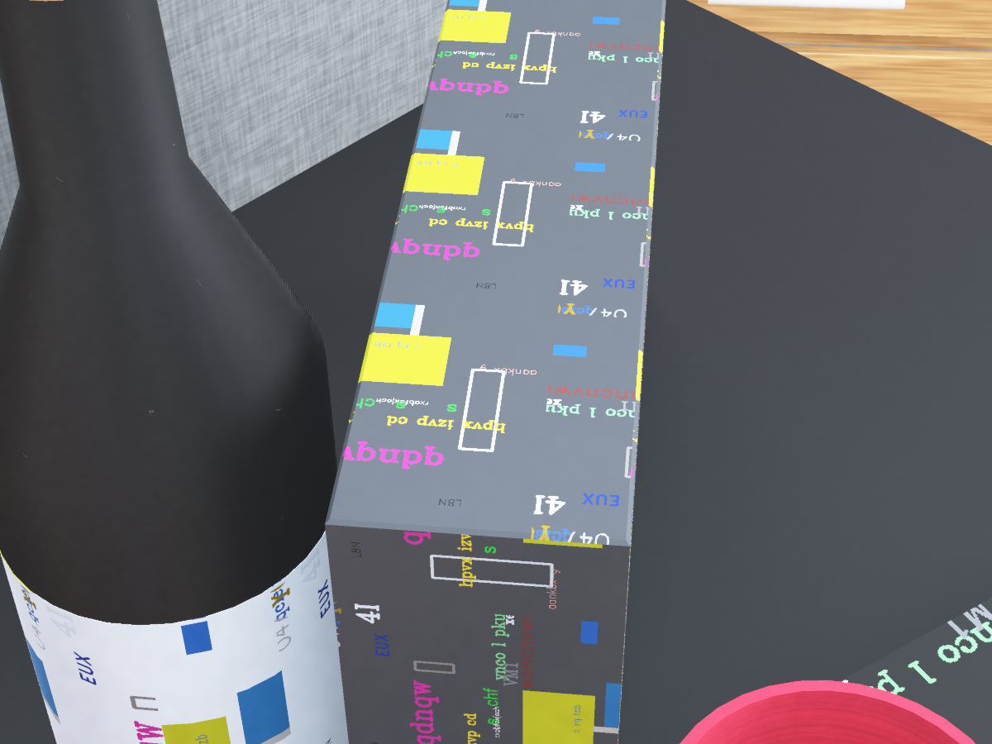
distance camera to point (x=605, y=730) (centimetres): 35.9
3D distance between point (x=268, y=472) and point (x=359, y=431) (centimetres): 2.7
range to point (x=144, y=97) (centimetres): 31.7
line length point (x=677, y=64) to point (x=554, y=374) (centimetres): 46.7
